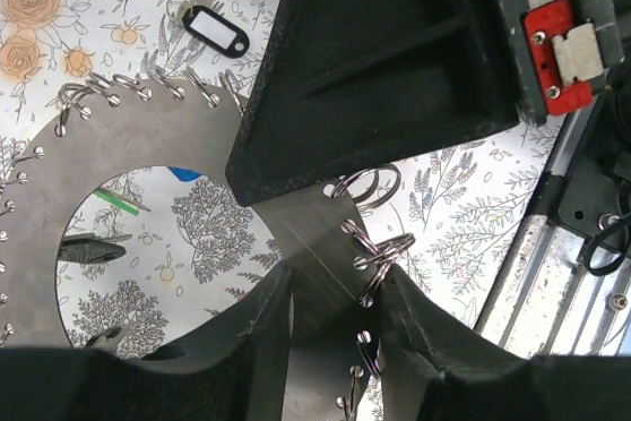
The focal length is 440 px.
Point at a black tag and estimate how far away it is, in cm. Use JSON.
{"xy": [202, 24], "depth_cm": 29.8}
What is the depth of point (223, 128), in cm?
13.2
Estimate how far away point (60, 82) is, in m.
0.294
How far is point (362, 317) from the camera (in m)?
0.095
